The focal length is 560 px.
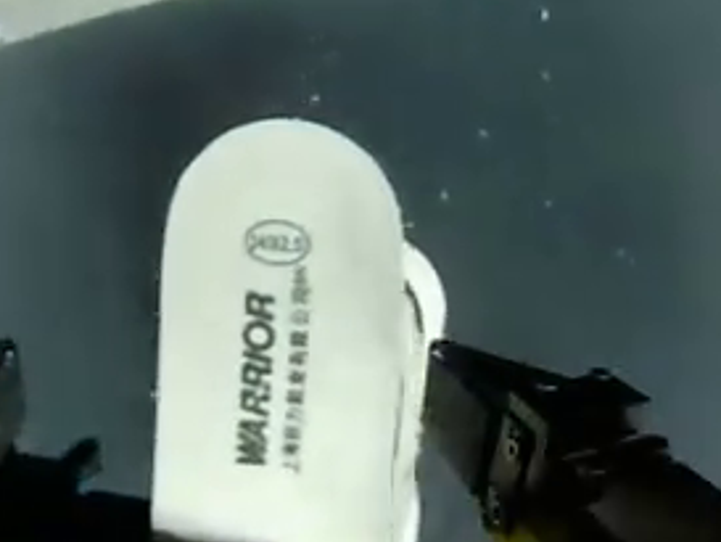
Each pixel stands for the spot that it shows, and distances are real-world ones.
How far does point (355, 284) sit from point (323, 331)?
0.60 inches

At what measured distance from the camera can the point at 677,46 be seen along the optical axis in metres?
0.224

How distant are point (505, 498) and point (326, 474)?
7.5 cm

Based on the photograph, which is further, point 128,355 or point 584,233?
point 128,355

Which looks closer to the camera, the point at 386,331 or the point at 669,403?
the point at 386,331

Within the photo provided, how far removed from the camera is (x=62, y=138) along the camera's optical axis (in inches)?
12.90

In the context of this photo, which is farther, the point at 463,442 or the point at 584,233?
the point at 584,233

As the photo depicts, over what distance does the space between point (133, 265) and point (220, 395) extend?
0.216 meters

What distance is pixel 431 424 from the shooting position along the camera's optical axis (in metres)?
0.117

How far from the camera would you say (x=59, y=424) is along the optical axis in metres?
0.401

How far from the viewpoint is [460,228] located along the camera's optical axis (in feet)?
0.907

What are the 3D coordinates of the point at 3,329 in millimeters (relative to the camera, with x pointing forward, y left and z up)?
(395, 288, -61)

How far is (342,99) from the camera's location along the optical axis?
0.895ft

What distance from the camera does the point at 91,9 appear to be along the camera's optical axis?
3.538ft

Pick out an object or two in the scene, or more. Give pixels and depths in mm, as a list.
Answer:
- insole (286, 411): 151 mm

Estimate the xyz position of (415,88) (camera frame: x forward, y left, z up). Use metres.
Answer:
(0.262, -0.029, 0.087)

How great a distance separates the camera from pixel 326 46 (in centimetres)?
26.7
